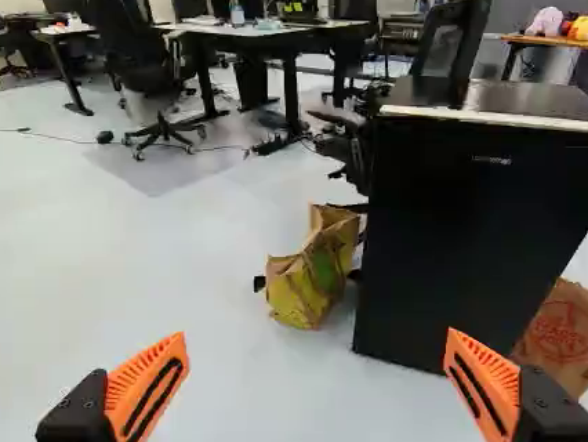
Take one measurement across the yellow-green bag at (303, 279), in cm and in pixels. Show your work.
Real span ~ 48.2 cm
Opposite edges: (288, 323), (329, 206)
Span in pixels = sqrt((329 - 288)**2 + (323 - 206)**2) = 124 px
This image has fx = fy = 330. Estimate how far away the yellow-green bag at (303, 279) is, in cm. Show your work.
Depth = focal length * real span / span in pixels = 330 * 48.2 / 124 = 128.3 cm
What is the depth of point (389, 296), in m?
0.933
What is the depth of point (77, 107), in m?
3.334
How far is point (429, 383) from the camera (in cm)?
106.4
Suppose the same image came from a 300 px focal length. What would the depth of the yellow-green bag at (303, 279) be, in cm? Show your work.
Depth = focal length * real span / span in pixels = 300 * 48.2 / 124 = 116.6 cm
